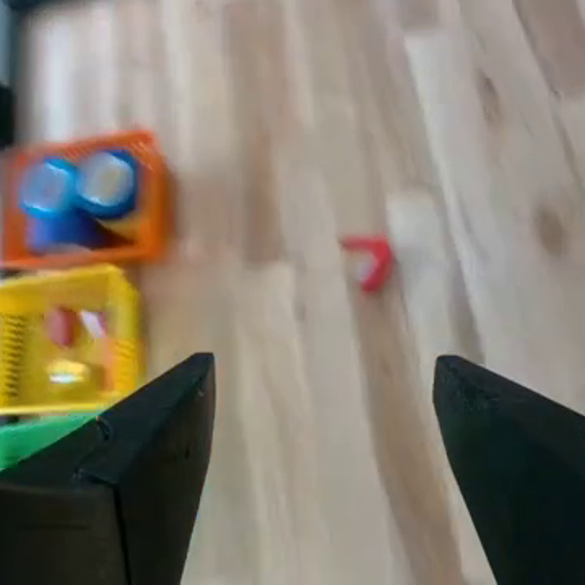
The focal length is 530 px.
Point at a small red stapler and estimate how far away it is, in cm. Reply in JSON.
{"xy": [381, 260], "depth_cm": 39.5}
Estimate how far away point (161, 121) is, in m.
0.51
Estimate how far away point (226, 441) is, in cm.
41.6
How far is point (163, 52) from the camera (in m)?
0.53
